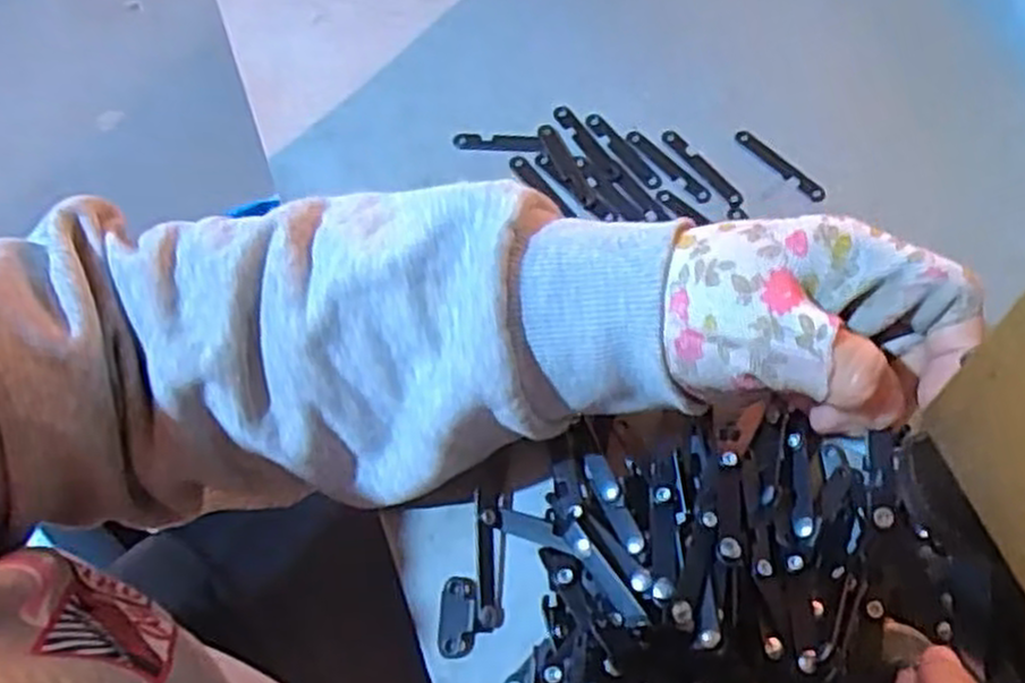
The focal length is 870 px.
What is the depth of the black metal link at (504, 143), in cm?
42.1
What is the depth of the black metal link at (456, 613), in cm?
33.0
